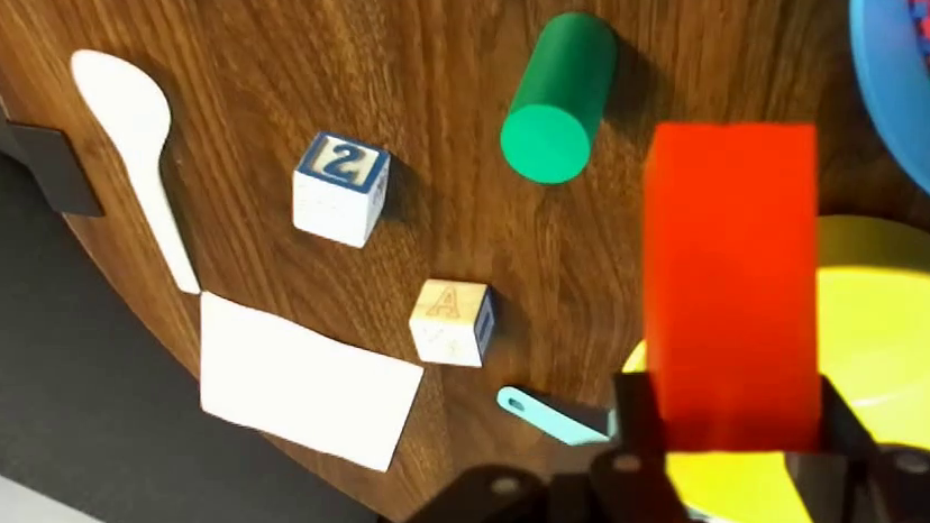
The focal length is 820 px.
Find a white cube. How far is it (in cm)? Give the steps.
Pixel: (339, 192)
Edge pixels: (323, 237), (355, 141)
Span in the image = sqrt((355 - 323)^2 + (237 - 141)^2) = 101 px
Physical span: about 4.2 cm
Distance from the camera = focal length * physical span / span in the image = 820 * 4.2 / 101 = 34.1 cm
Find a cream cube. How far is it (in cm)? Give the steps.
Pixel: (452, 323)
Edge pixels: (448, 363), (456, 280)
Span in the image = sqrt((456 - 448)^2 + (363 - 280)^2) = 83 px
Physical span: about 4.0 cm
Distance from the camera = focal length * physical span / span in the image = 820 * 4.0 / 83 = 39.5 cm
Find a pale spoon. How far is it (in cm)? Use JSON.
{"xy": [139, 137], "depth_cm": 35.1}
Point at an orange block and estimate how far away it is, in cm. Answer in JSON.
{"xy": [731, 283], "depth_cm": 15.3}
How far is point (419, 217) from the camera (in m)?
0.370
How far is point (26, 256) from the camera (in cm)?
127.9
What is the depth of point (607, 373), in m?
0.431
